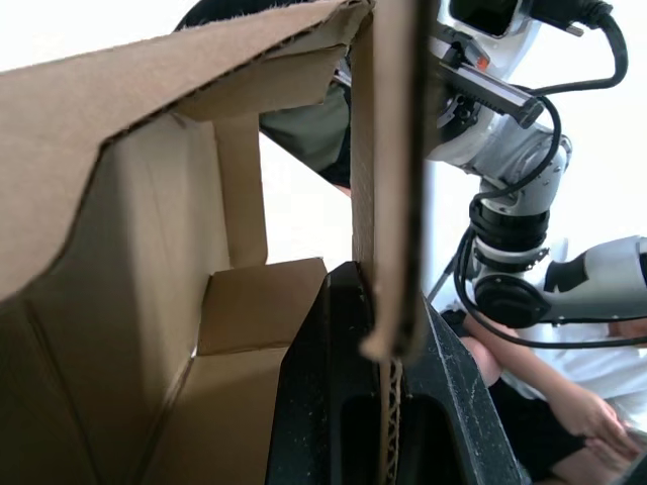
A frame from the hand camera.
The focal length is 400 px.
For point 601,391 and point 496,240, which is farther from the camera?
Point 601,391.

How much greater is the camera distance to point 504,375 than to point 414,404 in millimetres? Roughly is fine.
~887 mm.

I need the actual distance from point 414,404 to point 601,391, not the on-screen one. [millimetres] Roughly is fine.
~1121 mm.

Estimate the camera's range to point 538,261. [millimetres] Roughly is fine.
~337 mm.

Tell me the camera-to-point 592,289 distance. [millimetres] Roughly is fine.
~307 mm.

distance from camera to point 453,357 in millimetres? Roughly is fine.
~69 mm.

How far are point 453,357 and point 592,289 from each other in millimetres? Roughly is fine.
~304 mm.

